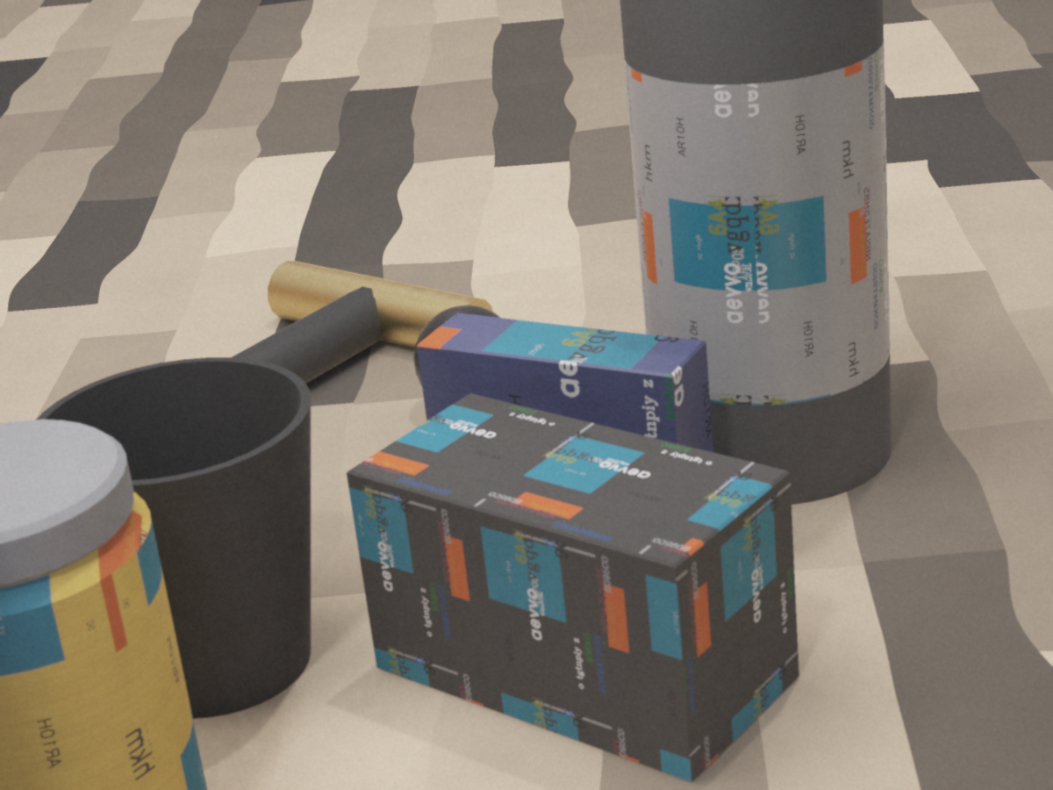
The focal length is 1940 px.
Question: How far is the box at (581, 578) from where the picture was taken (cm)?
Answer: 54.2

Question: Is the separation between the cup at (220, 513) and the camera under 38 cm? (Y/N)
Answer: N

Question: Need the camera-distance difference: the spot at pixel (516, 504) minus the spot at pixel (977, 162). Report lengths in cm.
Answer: -43.0

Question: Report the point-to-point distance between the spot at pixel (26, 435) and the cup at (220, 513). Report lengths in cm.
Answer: 7.0

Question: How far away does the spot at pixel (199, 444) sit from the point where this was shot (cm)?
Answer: 63.6

